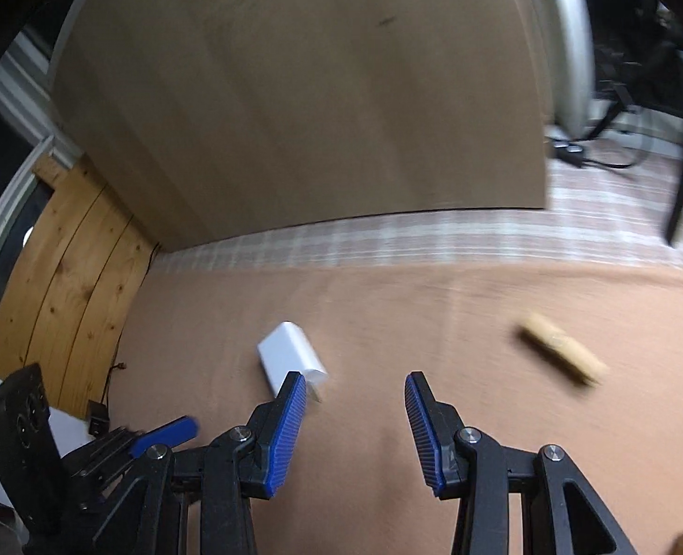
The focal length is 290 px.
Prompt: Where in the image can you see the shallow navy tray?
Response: I can't tell, because I don't see any shallow navy tray.

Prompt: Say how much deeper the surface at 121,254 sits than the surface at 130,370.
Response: around 5.0 in

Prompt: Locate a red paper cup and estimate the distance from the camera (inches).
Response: I don't see a red paper cup.

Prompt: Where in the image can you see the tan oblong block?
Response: 561,348

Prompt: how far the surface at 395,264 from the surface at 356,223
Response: around 2.3 in

